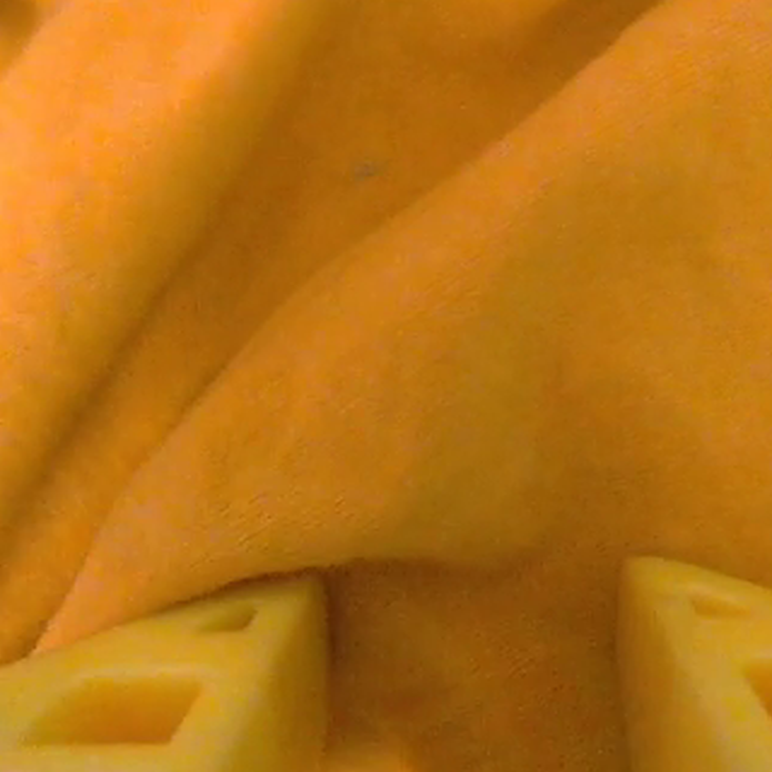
> What translation of the gripper, in its own frame, lands the fingertips on the wrinkled cloth at pixel (447, 143)? Give it in cm.
left: 0.3, up: 4.0, forward: 2.5
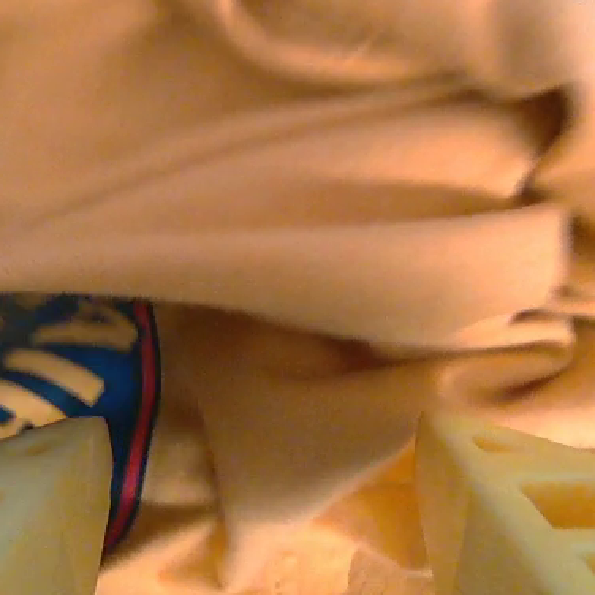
> What translation of the gripper, in its own frame, lands the fingertips on the cloth at pixel (435, 250)? Give it in cm.
right: 3.0, up: 2.1, forward: 2.5
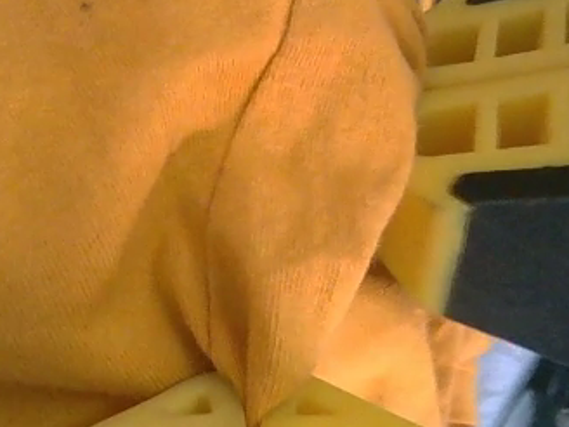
> What translation of the gripper, in its own frame, lands the fingertips on the cloth at pixel (51, 51)? Give it in cm.
left: 2.5, up: 4.7, forward: 1.2
